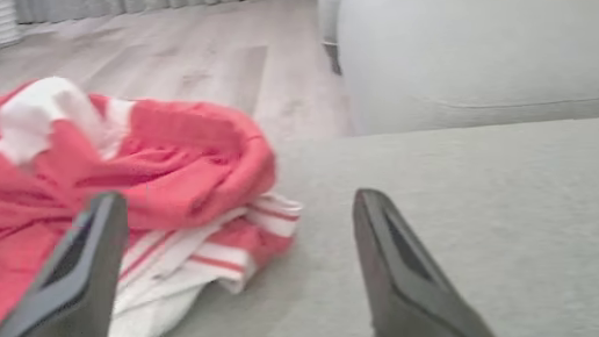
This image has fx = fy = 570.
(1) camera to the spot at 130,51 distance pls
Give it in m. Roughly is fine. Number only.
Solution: 2.61
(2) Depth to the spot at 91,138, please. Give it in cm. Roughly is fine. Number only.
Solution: 27
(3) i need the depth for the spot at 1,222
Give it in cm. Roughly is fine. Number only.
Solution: 27
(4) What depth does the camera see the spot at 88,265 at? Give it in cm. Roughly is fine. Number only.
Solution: 8
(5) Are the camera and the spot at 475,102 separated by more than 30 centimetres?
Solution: yes
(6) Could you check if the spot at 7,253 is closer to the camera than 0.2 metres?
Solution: no
